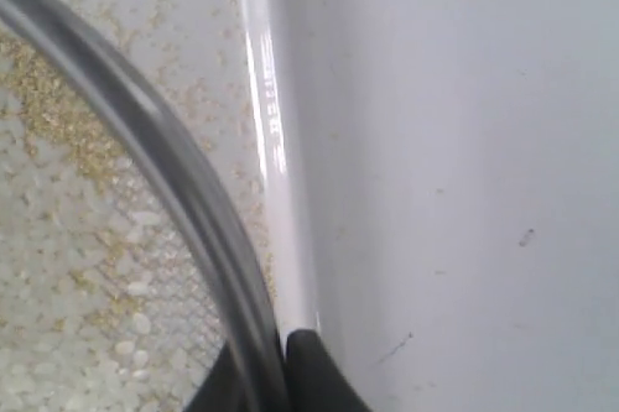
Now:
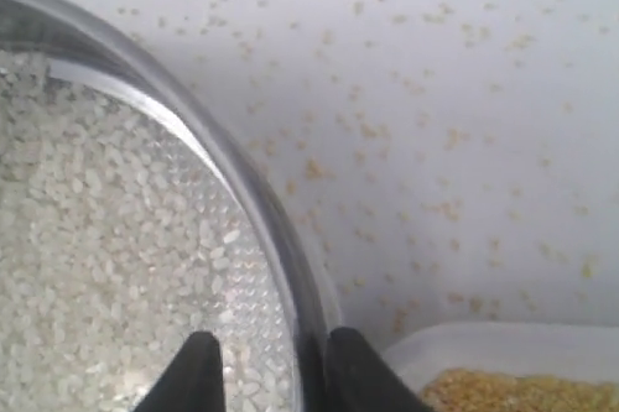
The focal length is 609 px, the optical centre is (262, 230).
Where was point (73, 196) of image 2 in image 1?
out of view
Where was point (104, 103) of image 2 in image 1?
out of view
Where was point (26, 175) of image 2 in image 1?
out of view
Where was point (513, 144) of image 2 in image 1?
out of view
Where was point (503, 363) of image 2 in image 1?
out of view
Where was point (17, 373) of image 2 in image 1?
out of view
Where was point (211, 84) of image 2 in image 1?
out of view
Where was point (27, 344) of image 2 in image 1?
out of view
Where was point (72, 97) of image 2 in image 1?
out of view
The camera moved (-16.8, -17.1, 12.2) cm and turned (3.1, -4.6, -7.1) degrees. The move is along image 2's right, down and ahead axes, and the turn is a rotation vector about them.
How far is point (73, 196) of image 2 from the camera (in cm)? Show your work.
Match in image 1: out of view, so can't triangulate
Depth by eye ≈ 16.7 cm
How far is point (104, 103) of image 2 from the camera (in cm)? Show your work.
Match in image 1: out of view, so can't triangulate
Depth by eye ≈ 16.6 cm
